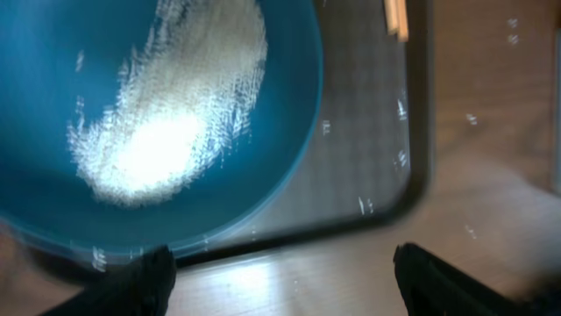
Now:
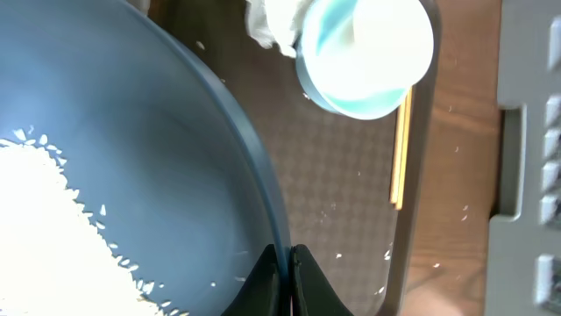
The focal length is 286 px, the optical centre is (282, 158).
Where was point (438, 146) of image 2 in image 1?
out of view
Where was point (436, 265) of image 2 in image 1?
[473, 118]
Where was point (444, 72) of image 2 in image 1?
out of view
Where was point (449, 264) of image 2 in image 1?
[493, 114]
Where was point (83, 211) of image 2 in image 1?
out of view
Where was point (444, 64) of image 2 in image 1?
out of view
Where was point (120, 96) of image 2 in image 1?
out of view
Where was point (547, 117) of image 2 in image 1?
out of view
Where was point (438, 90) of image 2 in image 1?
out of view
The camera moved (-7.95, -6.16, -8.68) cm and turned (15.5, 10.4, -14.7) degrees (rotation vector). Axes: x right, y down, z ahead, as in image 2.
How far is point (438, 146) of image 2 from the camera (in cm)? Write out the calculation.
Match in image 1: out of view, so can't triangulate
Depth by eye ≈ 35.8 cm
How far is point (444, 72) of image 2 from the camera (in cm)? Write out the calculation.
Match in image 1: out of view, so can't triangulate
Depth by eye ≈ 36.1 cm
